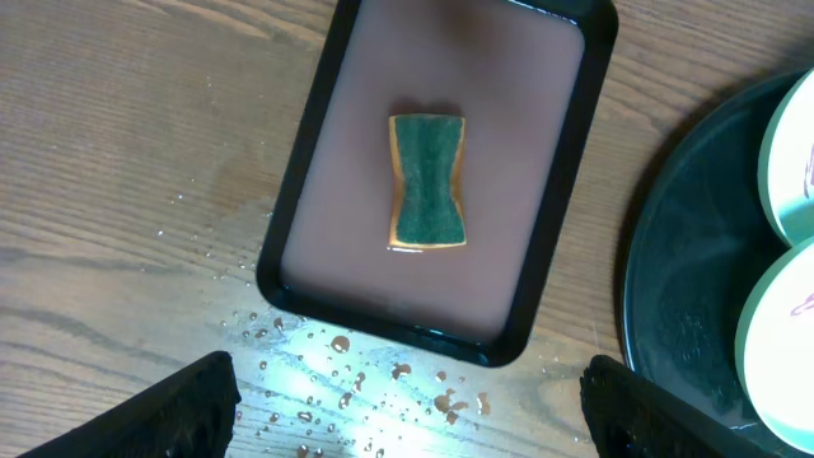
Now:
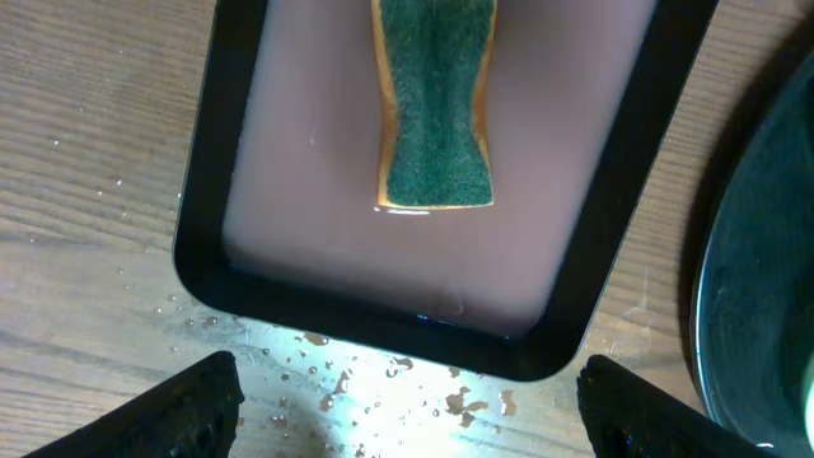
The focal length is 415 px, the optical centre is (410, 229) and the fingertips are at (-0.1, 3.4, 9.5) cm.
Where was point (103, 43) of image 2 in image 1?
[214, 140]
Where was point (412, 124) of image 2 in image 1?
[413, 191]
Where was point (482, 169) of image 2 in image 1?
[457, 220]
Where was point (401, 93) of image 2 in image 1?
[406, 172]
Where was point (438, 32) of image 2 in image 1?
[429, 137]
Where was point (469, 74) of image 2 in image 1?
[449, 161]
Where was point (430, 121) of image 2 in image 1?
[424, 190]
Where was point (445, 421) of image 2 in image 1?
[435, 418]
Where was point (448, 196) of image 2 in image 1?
[436, 237]
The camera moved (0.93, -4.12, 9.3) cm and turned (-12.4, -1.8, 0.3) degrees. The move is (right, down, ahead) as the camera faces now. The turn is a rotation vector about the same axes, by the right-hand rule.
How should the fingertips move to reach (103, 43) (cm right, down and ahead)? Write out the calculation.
Same point in image 1: (214, 140)
Lens distortion: small
Corrected for the turn = (214, 140) rotated by (12.4, 1.8, -0.3) degrees = (215, 43)
Disparity in x = 215 - 103 = 112 px
Pixels from centre = 215 - 410 = -195 px
Depth = (focal length * move right - pixels from centre * move ahead) / disparity = (415 * 0.93 - (-195) * 9.3) / 112 = (385.95 - (-1813.5)) / 112 = 2199.45 / 112 = 19.6 cm
Right of the camera ≈ -14.7 cm
Down from the camera ≈ -8.9 cm
From the fingertips = (right, down, depth) - fingertips = (-14.7, -8.9, 19.6) - (-0.1, 3.4, 9.5) = (-14.6, -12.3, 10.1) cm
Would closing now pinch that exact spot? no
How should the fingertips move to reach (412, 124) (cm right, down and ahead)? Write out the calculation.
Same point in image 1: (413, 191)
Lens distortion: small
Corrected for the turn = (413, 191) rotated by (12.4, 1.8, -0.3) degrees = (426, 97)
Disparity in y = 97 - 124 = -27 px
Pixels from centre = 97 - 229 = -132 px
Depth = (focal length * move down - pixels from centre * move ahead) / disparity = (415 * (-4.12) - (-132) * 9.3) / (-27) = (-1709.8 - (-1227.6)) / (-27) = -482.2 / (-27) = 17.9 cm
Right of the camera = (x - centre x) * depth / focal length = (412 - 410) * 17.9 / 415 = 0.1 cm
Down from the camera = (y - centre y) * depth / focal length = (124 - 229) * 17.9 / 415 = -4.5 cm
From the fingertips = (right, down, depth) - fingertips = (0.1, -4.5, 17.9) - (-0.1, 3.4, 9.5) = (0.2, -7.9, 8.4) cm
Would closing now pinch that exact spot? no
